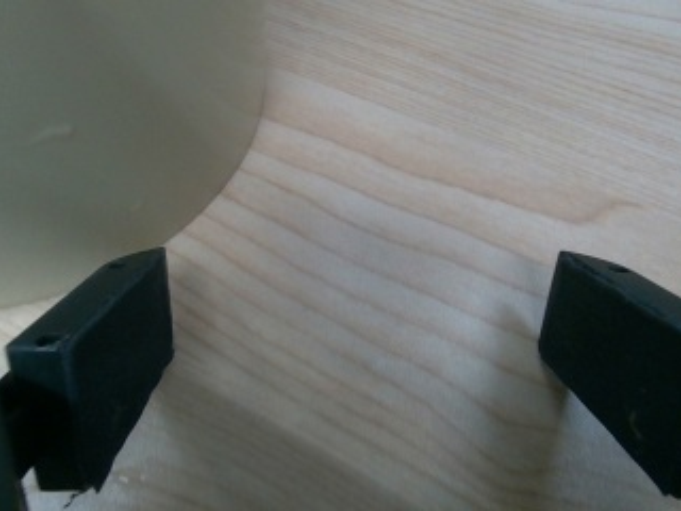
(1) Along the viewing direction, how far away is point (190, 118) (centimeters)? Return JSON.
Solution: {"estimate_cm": 9.6}
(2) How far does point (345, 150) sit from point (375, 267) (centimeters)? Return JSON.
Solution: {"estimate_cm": 3.6}
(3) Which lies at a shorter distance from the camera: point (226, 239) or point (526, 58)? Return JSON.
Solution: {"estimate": "point (226, 239)"}
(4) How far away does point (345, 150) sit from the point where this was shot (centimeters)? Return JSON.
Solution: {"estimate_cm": 12.6}
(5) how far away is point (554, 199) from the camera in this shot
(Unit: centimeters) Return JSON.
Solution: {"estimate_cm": 12.1}
